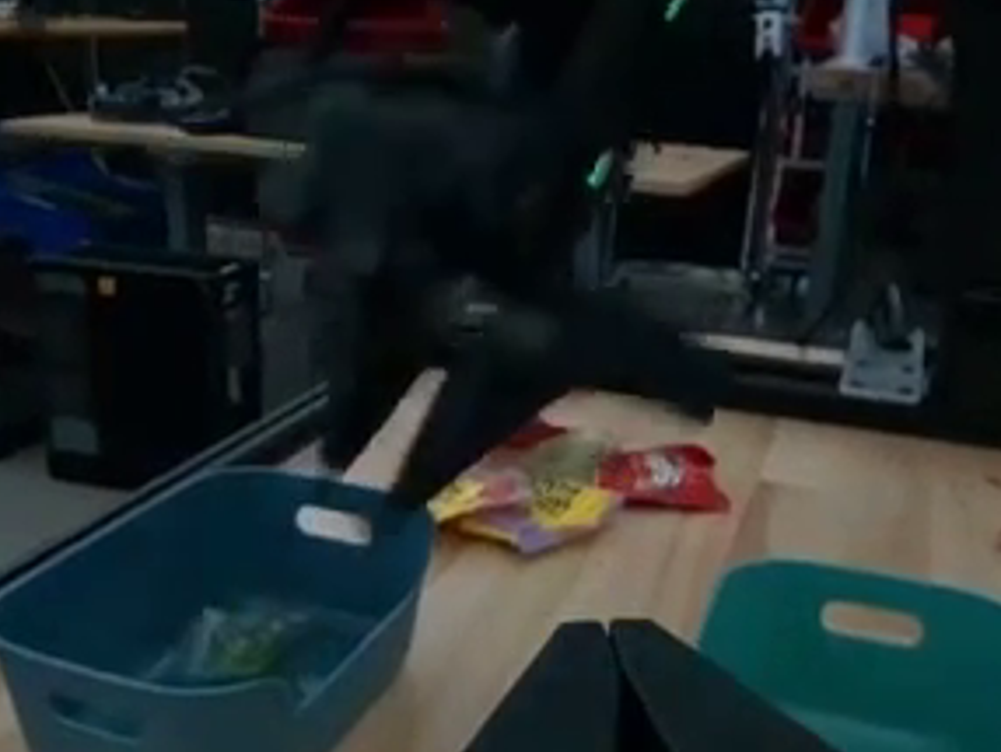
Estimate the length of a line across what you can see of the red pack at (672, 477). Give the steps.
Physical size ≈ 6.1 cm
Edges: (600, 477), (712, 477)
Size in the image = 712 - 600 = 112 px
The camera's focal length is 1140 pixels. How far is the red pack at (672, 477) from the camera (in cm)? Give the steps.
Depth = focal length · physical size / size in the image = 1140 · 6.1 / 112 = 62.1 cm
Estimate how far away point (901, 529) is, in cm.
57.7
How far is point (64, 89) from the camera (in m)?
3.653
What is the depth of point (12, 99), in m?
3.653
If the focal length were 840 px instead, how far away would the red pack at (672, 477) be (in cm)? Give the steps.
Depth = focal length · physical size / size in the image = 840 · 6.1 / 112 = 45.8 cm
